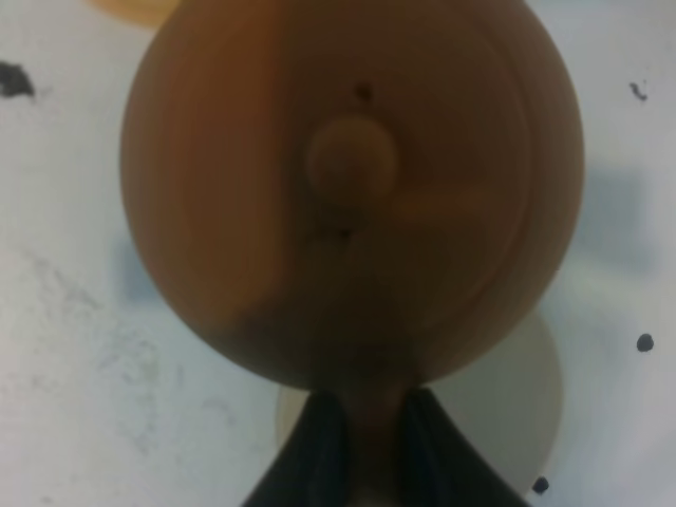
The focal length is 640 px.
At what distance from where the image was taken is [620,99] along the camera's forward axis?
0.247 meters

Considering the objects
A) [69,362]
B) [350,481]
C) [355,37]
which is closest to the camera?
[350,481]

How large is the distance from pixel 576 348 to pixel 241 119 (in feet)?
0.572

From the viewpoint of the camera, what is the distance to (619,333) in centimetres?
26.1

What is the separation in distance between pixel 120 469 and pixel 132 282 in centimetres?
6.2

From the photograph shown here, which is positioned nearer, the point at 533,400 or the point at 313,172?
the point at 313,172

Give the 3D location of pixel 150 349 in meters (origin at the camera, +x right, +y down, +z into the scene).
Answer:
(-0.061, 0.030, 0.209)

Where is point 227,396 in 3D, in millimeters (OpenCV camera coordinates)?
(-38, 48, 218)

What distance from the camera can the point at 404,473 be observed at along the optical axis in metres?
0.105

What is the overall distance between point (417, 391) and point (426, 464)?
0.080 feet

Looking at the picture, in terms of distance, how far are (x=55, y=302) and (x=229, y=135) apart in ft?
0.309

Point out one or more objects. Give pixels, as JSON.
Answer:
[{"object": "teapot", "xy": [348, 179]}]

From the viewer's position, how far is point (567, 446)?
261 mm

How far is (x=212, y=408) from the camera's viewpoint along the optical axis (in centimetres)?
21.7

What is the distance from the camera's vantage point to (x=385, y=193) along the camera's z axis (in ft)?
0.476

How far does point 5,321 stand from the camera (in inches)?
7.72

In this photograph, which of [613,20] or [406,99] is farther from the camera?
[613,20]

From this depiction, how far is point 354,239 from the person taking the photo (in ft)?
0.476
